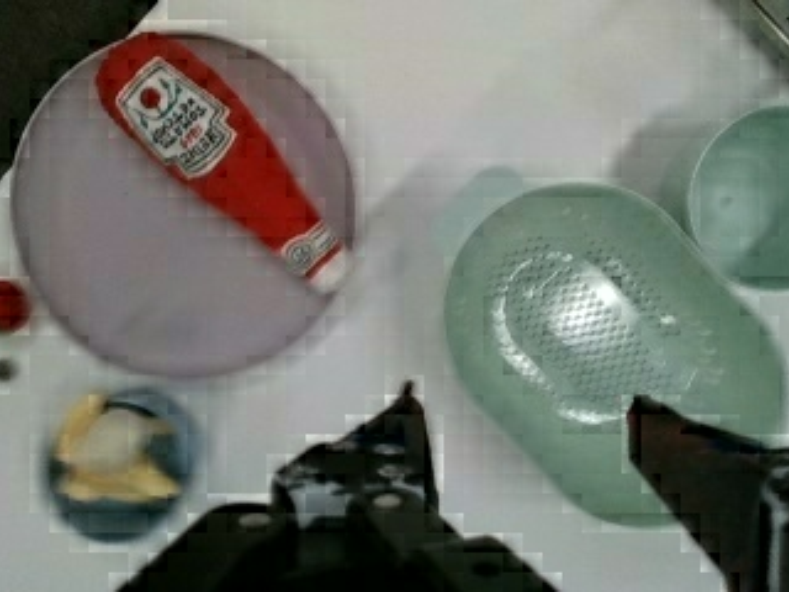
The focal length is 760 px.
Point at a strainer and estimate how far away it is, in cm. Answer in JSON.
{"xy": [605, 334], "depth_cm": 55.1}
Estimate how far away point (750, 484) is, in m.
0.130
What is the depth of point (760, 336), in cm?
52.5
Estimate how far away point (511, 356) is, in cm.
55.0
